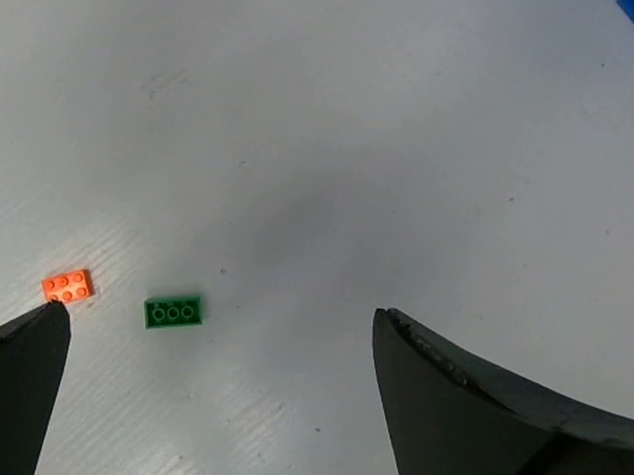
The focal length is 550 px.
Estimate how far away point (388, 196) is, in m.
0.33
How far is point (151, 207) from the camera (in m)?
0.32
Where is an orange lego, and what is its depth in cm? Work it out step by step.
Location: (67, 285)
Endpoints: (43, 293), (91, 282)
Size in the image = √((91 - 43)² + (293 - 282)²) = 49 px
True size ≈ 2.8 cm
Distance = focal length × true size / size in the image = 550 × 2.8 / 49 = 31.4 cm
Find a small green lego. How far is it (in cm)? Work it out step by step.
Location: (173, 313)
Endpoints: (146, 313), (201, 309)
Size in the image = √((201 - 146)² + (313 - 309)²) = 55 px
True size ≈ 3.2 cm
Distance = focal length × true size / size in the image = 550 × 3.2 / 55 = 32.0 cm
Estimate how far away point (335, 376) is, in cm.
32.7
